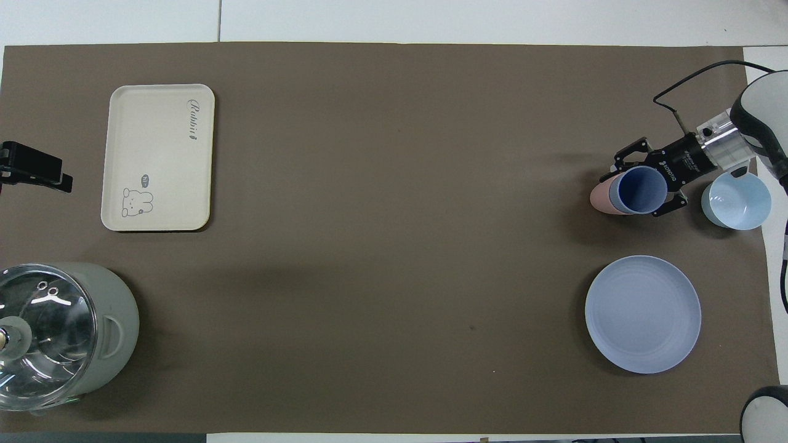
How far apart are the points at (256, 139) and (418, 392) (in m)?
0.609
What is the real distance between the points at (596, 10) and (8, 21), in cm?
127.6
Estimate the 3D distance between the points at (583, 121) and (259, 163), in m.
0.683
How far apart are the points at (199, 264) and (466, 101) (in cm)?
63.9
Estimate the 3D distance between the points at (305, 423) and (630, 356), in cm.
64.0
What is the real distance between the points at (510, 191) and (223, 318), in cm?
63.2
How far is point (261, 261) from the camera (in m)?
0.849
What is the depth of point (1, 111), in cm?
88.5
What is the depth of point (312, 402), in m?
0.817
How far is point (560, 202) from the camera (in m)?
0.859
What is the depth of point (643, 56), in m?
0.897
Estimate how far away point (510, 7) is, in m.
0.915
